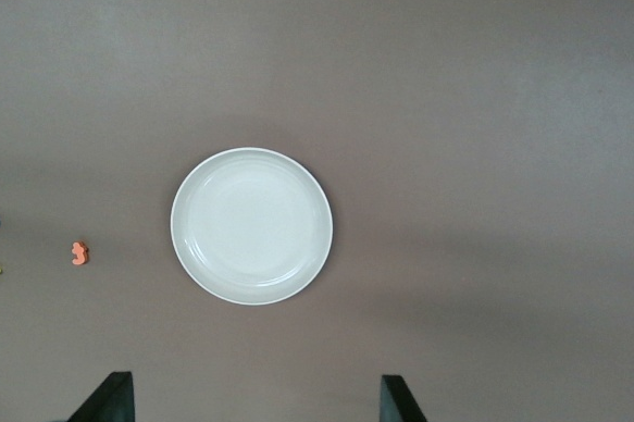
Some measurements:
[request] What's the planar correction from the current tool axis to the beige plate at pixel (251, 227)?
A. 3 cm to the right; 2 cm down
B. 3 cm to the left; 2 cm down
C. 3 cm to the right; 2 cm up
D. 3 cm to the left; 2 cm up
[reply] D. 3 cm to the left; 2 cm up
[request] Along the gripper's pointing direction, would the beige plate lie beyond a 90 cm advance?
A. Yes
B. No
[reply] B. No
